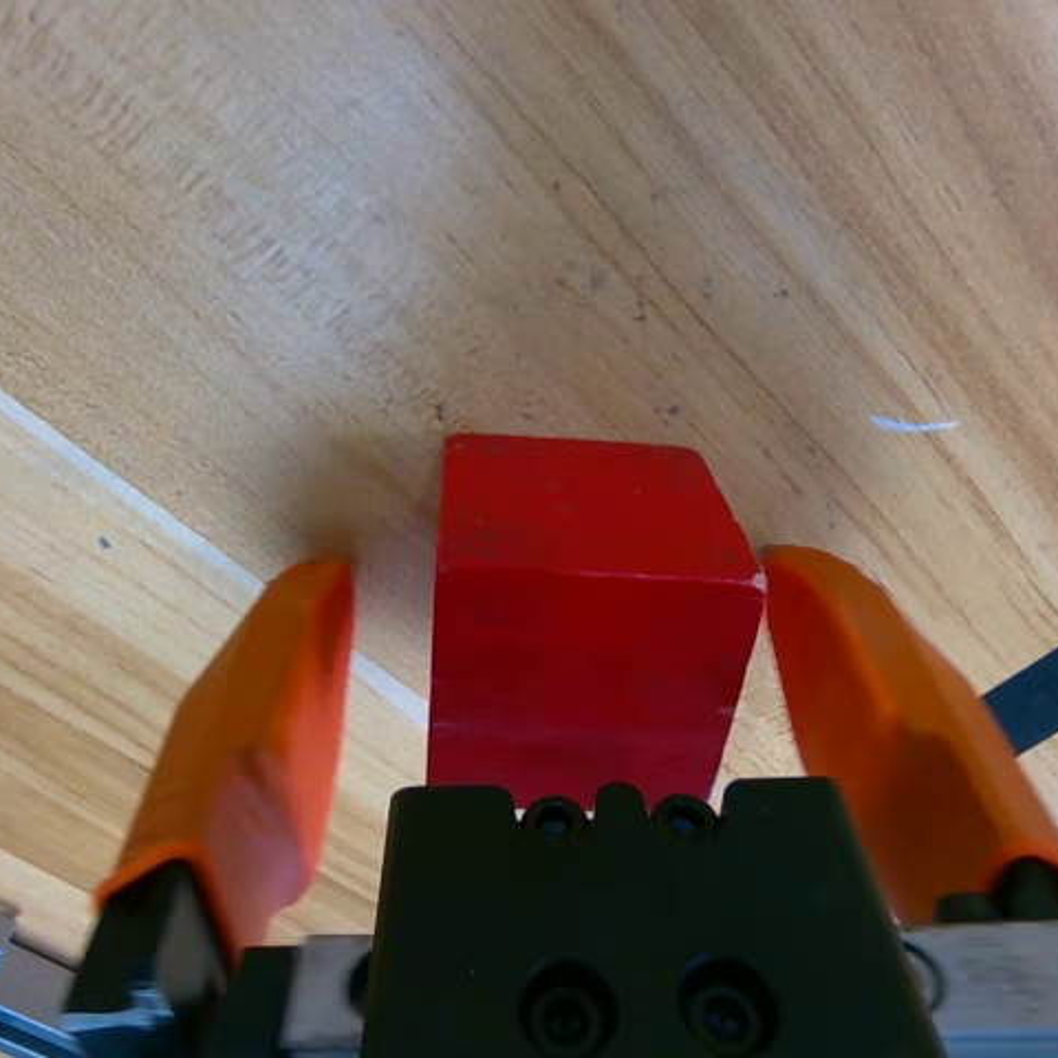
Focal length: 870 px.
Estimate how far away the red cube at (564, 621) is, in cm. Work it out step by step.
Real span: about 3.9 cm
Opposite edges: (435, 615), (757, 631)
Span in pixels = sqrt((757 - 435)^2 + (631 - 615)^2) = 322 px
Depth = focal length * real span / span in pixels = 870 * 3.9 / 322 = 10.5 cm
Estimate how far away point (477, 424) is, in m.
0.135
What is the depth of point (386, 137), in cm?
11.4
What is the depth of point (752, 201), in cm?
12.0
